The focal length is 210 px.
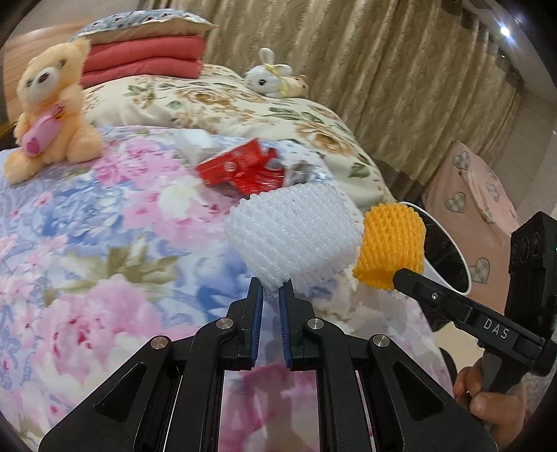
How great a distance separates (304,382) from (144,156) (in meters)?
0.34

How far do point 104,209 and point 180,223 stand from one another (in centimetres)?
9.3

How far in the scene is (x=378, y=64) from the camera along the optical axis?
102.2 centimetres

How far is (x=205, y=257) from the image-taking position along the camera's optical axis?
18.6 cm

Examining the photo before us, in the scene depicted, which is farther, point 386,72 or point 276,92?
point 386,72

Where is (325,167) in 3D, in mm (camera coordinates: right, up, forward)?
(115, 122, 409)

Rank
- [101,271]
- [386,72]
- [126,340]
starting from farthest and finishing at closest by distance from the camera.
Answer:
[386,72], [101,271], [126,340]

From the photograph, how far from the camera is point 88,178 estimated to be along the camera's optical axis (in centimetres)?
20.5

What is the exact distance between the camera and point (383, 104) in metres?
1.23

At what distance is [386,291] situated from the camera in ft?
0.70

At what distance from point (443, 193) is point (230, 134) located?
1812 millimetres

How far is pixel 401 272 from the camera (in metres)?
0.14

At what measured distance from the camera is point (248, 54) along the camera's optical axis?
1.11 metres

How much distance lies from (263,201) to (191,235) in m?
0.11

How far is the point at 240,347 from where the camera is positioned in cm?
6.7

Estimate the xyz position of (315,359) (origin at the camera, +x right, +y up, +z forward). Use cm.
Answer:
(1.6, -4.5, 6.3)

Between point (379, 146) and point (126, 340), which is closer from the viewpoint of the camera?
point (126, 340)
